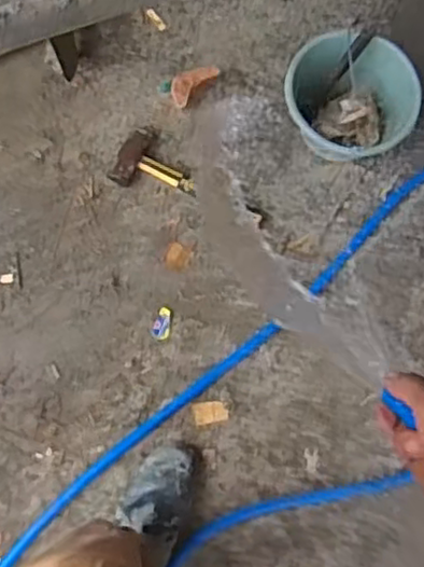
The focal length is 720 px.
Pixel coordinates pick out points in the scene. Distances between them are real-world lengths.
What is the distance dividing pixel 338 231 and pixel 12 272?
0.635m

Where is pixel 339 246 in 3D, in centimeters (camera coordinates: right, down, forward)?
(24.1, -7.4, 138.6)

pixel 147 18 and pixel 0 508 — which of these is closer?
pixel 0 508

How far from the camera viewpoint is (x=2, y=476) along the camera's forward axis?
1330mm

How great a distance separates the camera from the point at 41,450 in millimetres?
1333

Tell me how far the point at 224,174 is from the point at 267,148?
0.533m

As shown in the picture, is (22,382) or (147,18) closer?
(22,382)

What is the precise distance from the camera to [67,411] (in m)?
1.346

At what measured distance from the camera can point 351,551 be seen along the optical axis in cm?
133.0

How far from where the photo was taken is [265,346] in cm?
137.0

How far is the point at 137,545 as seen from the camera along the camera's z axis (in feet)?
2.961

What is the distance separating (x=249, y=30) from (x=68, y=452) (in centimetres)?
92.5

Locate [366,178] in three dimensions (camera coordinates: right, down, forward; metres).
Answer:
(0.305, -0.209, 1.425)

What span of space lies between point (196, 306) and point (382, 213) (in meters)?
0.401

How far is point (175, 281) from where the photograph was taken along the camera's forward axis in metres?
1.405

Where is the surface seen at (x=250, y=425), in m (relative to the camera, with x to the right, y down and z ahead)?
(0.066, 0.244, 1.348)

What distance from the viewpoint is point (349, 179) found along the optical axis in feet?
4.697

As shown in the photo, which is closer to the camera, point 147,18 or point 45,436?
point 45,436

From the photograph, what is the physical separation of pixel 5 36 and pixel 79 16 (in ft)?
0.153

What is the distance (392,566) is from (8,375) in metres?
0.746

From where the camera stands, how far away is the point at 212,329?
1384mm
